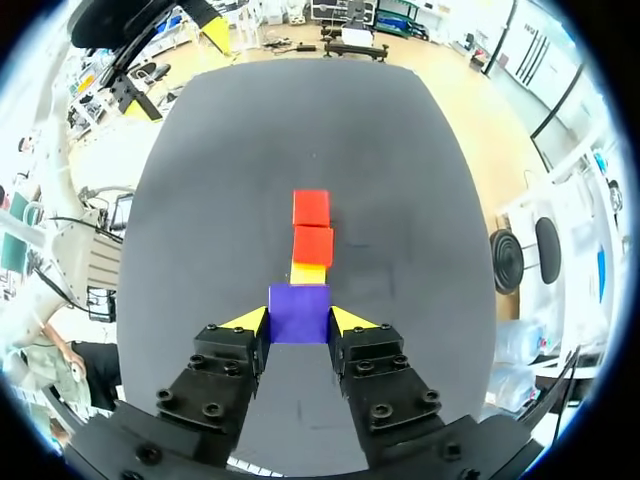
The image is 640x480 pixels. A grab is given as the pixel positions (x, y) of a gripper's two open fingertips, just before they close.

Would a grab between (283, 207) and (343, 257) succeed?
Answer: Yes

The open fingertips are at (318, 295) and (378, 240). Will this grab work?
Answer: No

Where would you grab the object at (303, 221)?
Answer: [[284, 236], [340, 236]]

